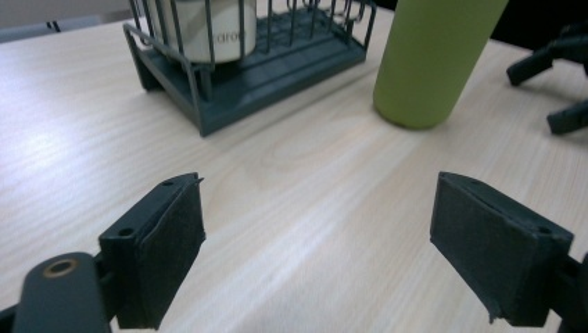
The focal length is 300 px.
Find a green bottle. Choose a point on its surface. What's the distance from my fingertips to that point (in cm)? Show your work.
Where the fingertips would meet: pixel (321, 183), depth ≈ 11.2 cm
Green bottle: pixel (441, 29), depth ≈ 20.0 cm
Forward = object depth − fingertip depth = 20.0 − 11.2 = 8.8 cm
Right of the fingertips ≈ 9.0 cm
Down from the fingertips ≈ -9.8 cm
Straight-line distance = √(forward² + right² + down²) = √(8.8² + 9.0² + (-9.8)²) = 16.0 cm
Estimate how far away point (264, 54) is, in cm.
28.6
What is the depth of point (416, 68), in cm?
22.4
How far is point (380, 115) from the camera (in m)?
0.275
